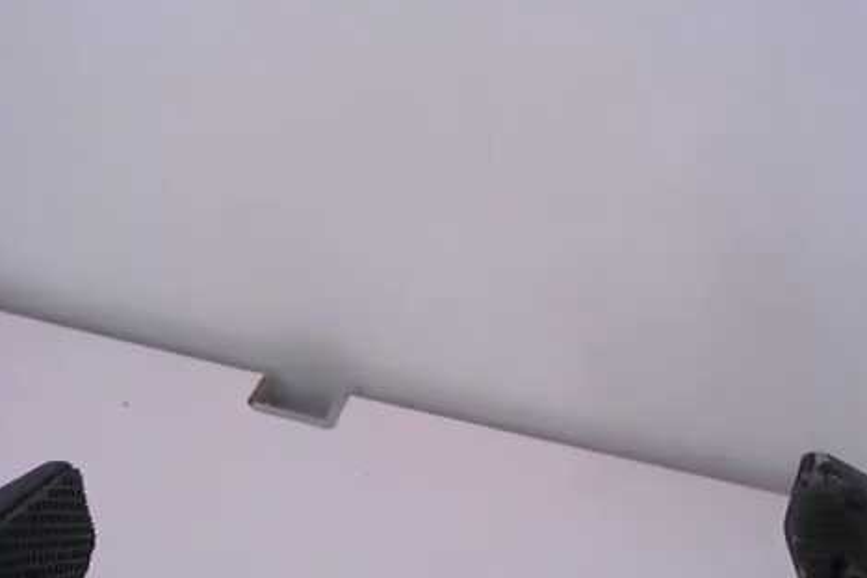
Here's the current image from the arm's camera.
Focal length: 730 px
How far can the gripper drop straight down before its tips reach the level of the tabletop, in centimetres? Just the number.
30.7
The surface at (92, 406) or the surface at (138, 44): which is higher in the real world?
surface at (138, 44)
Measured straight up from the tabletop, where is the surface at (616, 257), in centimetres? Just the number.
14.4
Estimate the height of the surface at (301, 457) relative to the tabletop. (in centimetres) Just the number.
0.0
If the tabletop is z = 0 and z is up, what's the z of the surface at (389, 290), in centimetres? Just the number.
8.4
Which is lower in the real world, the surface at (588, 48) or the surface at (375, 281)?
surface at (375, 281)
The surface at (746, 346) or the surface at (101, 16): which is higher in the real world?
surface at (101, 16)
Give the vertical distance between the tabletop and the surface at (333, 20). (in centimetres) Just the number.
25.8
